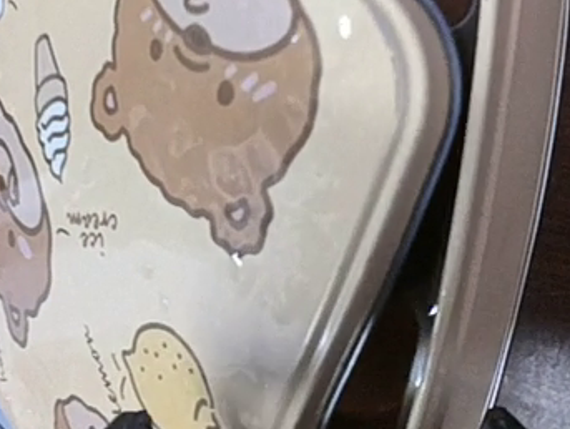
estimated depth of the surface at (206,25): 9.6 centimeters
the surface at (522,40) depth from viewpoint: 8.4 centimeters
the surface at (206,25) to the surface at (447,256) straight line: 5.7 centimeters
